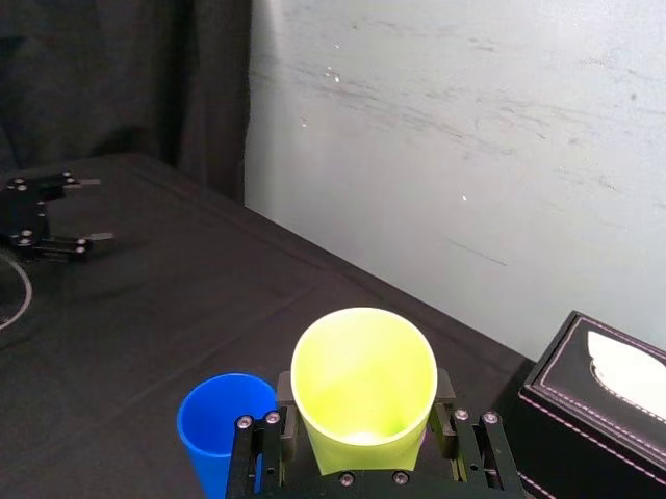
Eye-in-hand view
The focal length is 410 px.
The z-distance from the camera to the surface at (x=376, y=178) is 81.7cm.
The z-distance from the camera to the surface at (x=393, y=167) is 78.3cm.
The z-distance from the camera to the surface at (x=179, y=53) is 79.4cm.
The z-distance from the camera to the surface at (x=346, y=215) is 90.7cm.
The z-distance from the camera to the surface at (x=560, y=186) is 59.9cm.
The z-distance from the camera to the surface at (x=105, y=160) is 79.9cm.
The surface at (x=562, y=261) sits 63.3cm from the camera.
